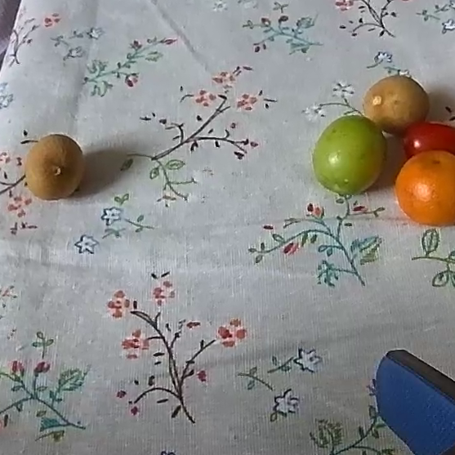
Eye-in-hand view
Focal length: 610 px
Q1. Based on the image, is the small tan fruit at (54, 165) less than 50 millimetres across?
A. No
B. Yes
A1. B

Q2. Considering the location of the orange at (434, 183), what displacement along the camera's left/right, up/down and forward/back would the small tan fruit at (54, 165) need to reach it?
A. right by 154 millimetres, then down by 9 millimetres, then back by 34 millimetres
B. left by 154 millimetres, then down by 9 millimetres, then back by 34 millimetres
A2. A

